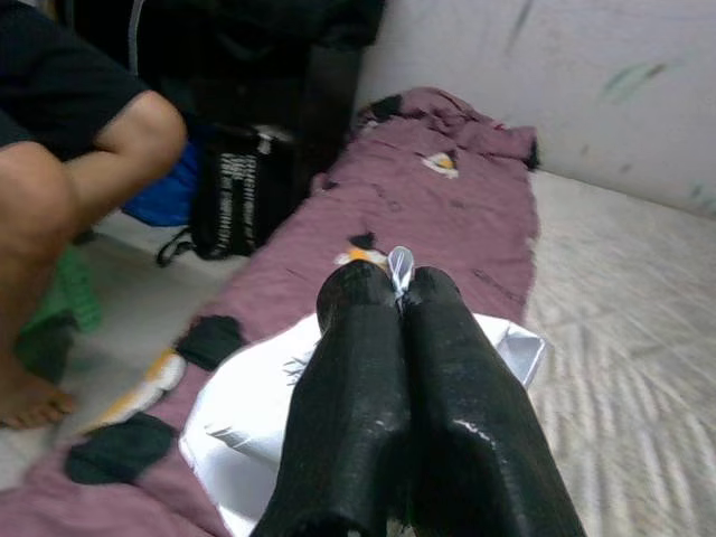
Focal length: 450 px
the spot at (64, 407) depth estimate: 34.6 in
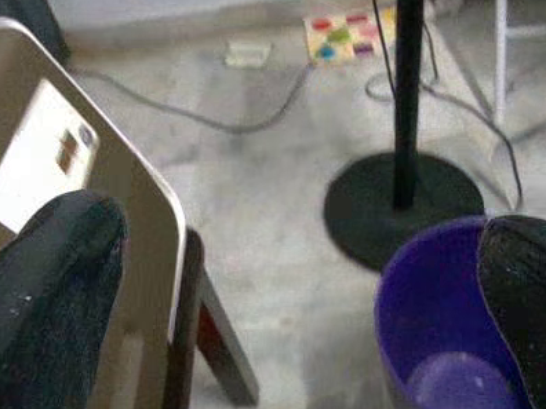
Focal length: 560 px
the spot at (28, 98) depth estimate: 11.8 in
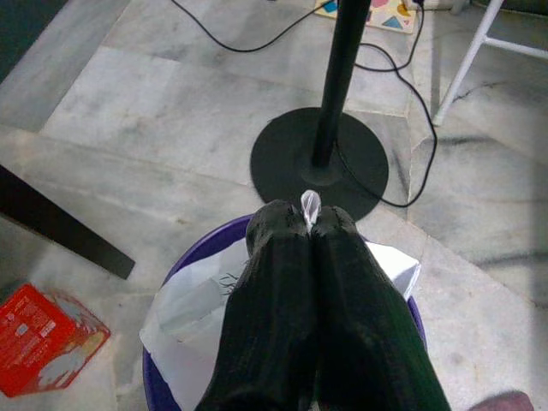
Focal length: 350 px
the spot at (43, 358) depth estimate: 18.6 in
